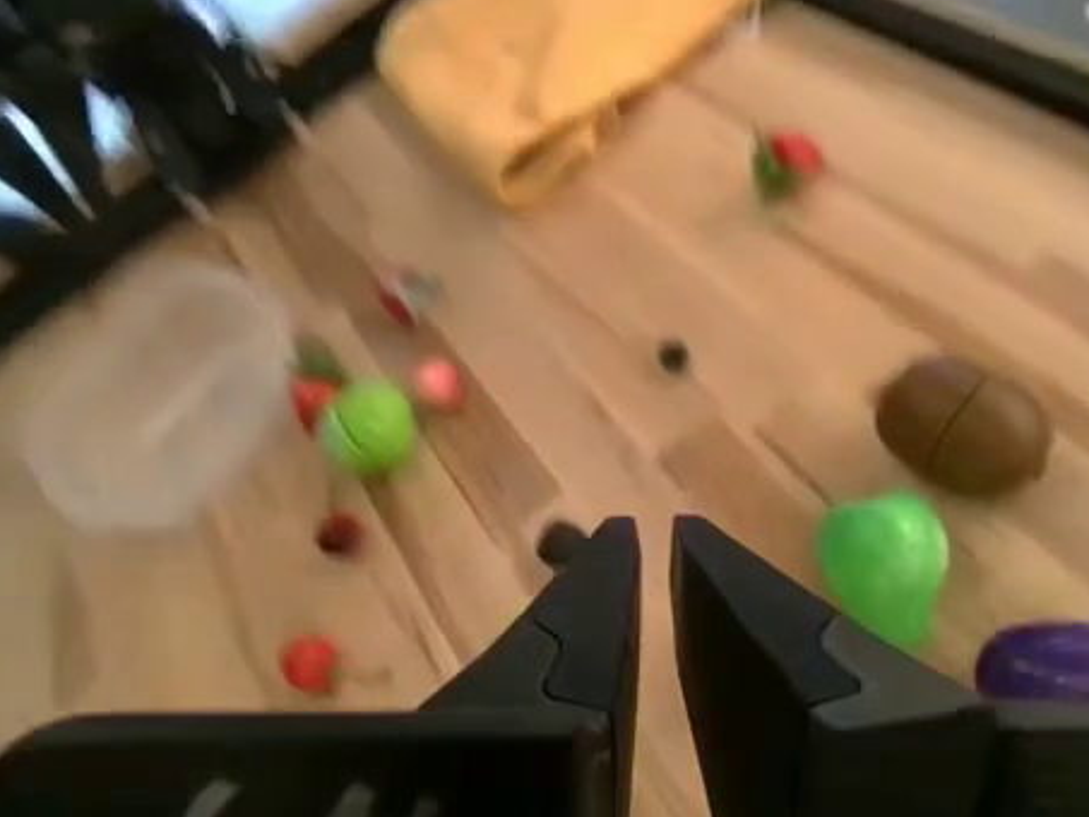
**Question:** If the image were rotated 180 degrees in its own plane, which side of the green ball seen at (x=366, y=424) would the purple eggplant seen at (x=1070, y=662) be on, right or left?
**Answer:** Left

**Question:** After rotating the image 360 degrees, is the purple eggplant seen at (x=1070, y=662) on the right or left of the green ball seen at (x=366, y=424)?
**Answer:** Right

**Question:** If a ripple spread out evenly in all directions from the camera, which object would it pass second, the green ball seen at (x=366, y=424) or the purple eggplant seen at (x=1070, y=662)?
**Answer:** The green ball

**Question:** Going from the top of the image toward the bottom, which do you get to later: the purple eggplant seen at (x=1070, y=662) or the green ball seen at (x=366, y=424)?
**Answer:** The purple eggplant

**Question:** To make the green ball seen at (x=366, y=424) as far from the camera as the purple eggplant seen at (x=1070, y=662), which way would the green ball seen at (x=366, y=424) need to move, toward the camera or away from the camera?
**Answer:** Toward the camera

